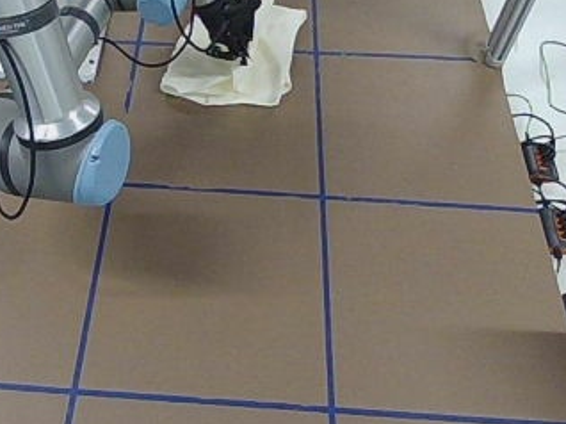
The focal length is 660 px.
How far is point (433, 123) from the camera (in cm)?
134.9
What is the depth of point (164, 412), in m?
1.005
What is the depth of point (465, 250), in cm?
117.7
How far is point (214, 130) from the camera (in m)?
1.328
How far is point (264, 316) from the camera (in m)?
1.096
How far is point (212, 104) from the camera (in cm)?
136.7
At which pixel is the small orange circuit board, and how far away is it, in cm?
(540, 157), 138.0 cm
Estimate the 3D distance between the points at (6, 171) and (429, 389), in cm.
71.7
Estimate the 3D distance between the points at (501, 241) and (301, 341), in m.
0.422
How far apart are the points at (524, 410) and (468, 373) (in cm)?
9.2
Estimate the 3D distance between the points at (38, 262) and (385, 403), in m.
0.621
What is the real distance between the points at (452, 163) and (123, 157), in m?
0.719
